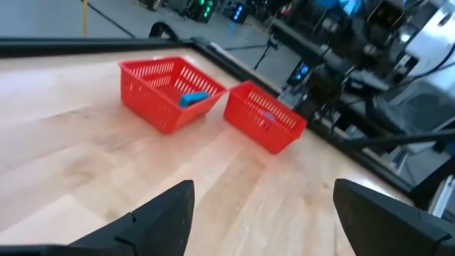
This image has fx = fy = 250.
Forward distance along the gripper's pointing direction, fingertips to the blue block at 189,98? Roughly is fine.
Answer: 30cm
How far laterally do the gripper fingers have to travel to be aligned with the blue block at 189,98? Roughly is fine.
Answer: 9cm to the left
